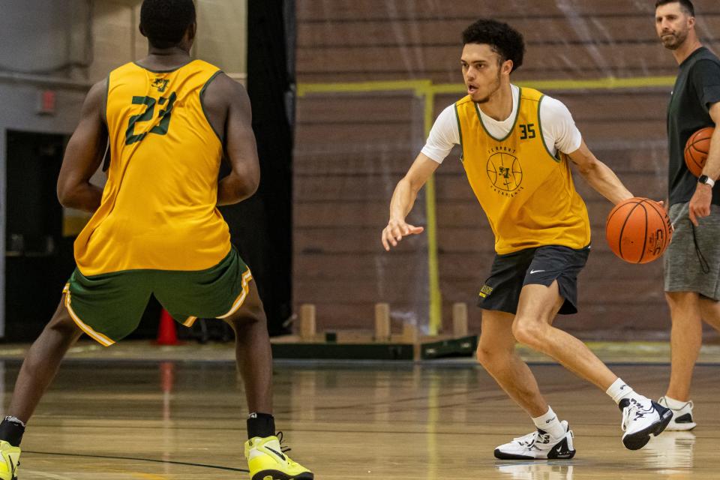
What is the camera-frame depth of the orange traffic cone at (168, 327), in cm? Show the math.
Edge pixels: (164, 309), (164, 345)
Physical span across the line of sight ~ 37.9 cm
Apparent span = 345 - 309 = 36 px
Focal length ~ 2550 px
Distance from the camera = focal length * physical span / apparent span = 2550 * 37.9 / 36 = 2684.6 cm
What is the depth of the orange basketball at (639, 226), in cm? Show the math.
Edge pixels: (605, 229), (672, 229)
Physical span across the line of sight ~ 26.8 cm
Apparent span = 672 - 605 = 67 px
Distance from the camera = focal length * physical span / apparent span = 2550 * 26.8 / 67 = 1020.0 cm
